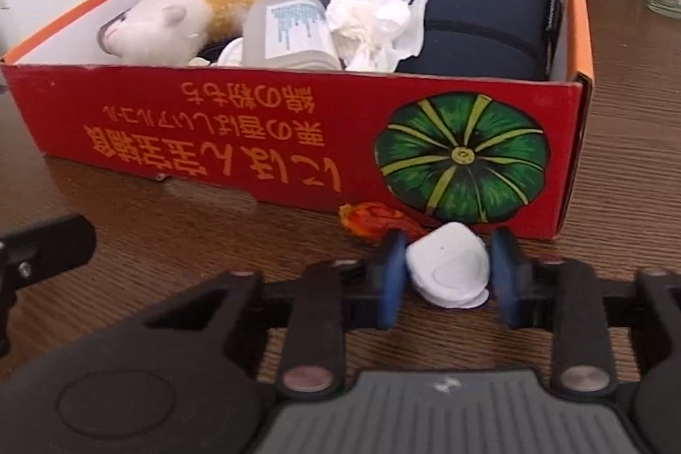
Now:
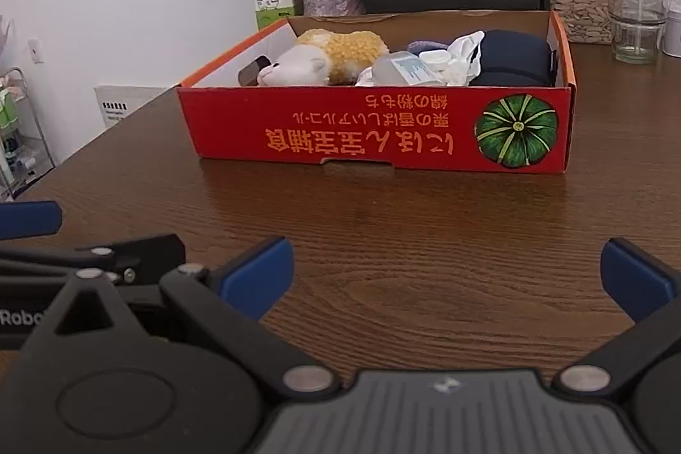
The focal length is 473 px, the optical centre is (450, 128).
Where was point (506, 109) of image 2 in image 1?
[435, 122]
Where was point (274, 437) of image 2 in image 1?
on the gripper
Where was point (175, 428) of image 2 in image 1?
on the gripper
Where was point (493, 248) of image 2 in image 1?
hidden
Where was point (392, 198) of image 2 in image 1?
[233, 267]
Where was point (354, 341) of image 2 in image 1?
out of view
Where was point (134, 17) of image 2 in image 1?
out of view
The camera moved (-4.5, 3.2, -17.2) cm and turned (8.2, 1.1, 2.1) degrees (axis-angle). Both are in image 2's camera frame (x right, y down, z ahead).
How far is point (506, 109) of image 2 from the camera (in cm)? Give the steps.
In image 1: (435, 122)
Lens distortion: small
Without the rotation = (435, 122) rotated by (-8.2, -1.1, -2.1) degrees = (427, 191)
Disparity in y = 191 - 109 = 82 px
Pixels from centre = 191 - 128 = 63 px
Depth = (focal length * move down - pixels from centre * move ahead) / disparity = (473 * 3.2 - 63 * (-17.2)) / 82 = (1513.6 - (-1083.6)) / 82 = 2597.2 / 82 = 31.7 cm
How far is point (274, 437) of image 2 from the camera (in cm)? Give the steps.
In image 1: it moves with the camera, so can't triangulate
Depth by eye: about 4.2 cm
